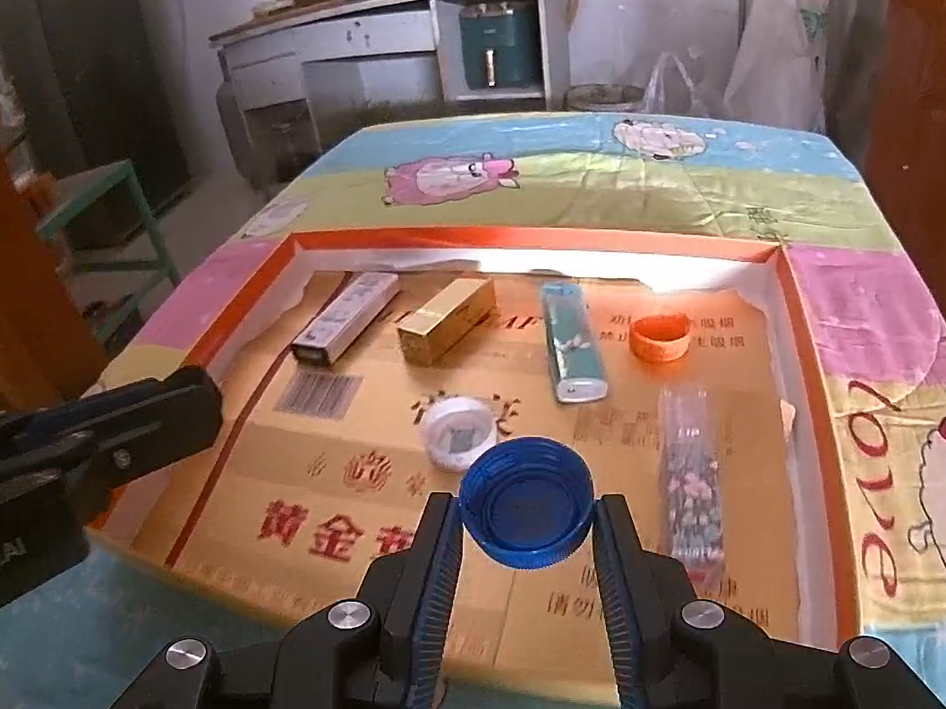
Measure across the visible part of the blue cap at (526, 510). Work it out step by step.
Real size ≈ 3.0 cm
Edges: (526, 437), (526, 569)
Size in the image = 569 - 437 = 132 px
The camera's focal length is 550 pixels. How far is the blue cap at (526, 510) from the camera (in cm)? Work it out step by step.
Depth = focal length · real size / size in the image = 550 · 3.0 / 132 = 12.5 cm
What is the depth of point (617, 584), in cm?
9.1
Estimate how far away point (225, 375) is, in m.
0.272
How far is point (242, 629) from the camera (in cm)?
17.4
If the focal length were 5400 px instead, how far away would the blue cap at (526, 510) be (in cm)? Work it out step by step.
Depth = focal length · real size / size in the image = 5400 · 3.0 / 132 = 122.7 cm
